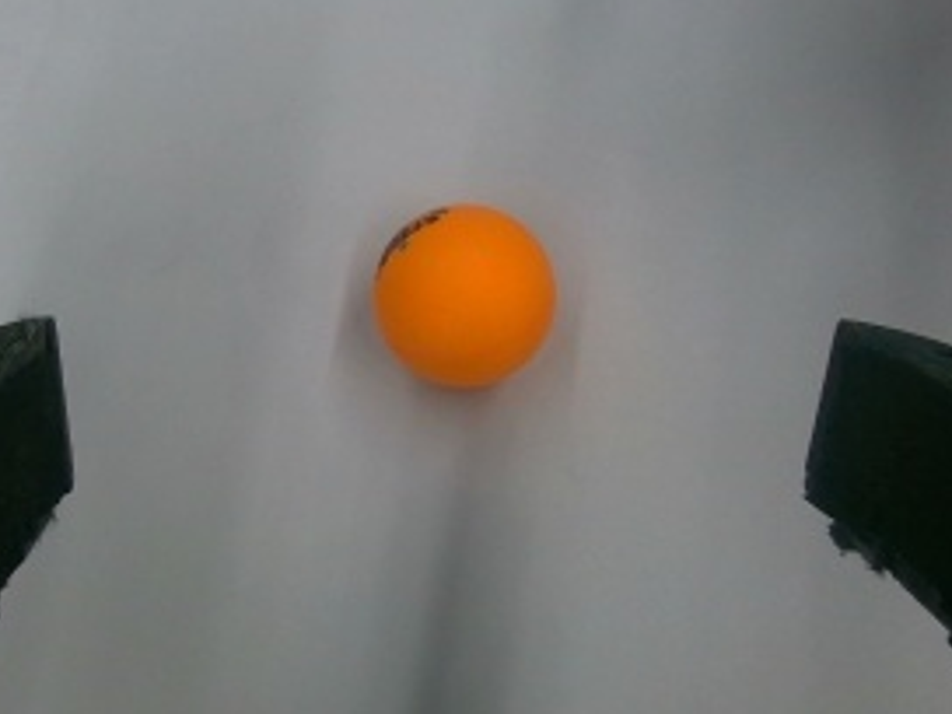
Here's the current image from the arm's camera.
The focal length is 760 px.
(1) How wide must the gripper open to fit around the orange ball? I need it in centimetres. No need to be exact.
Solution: Roughly 4 cm.
